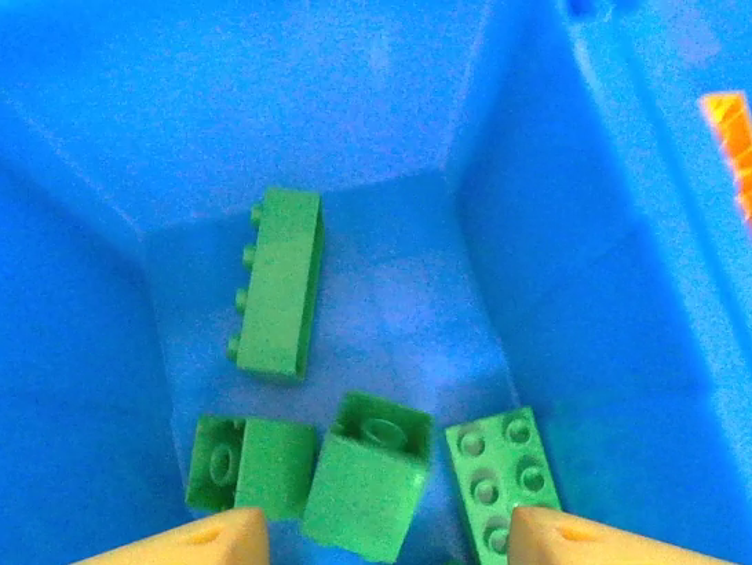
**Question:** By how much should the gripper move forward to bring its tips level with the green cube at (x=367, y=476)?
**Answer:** 5.4 centimeters

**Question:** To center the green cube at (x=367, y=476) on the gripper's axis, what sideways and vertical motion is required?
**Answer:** 0.5 centimeters to the left and 3.3 centimeters down

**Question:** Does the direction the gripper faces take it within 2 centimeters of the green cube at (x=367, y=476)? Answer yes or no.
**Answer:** no

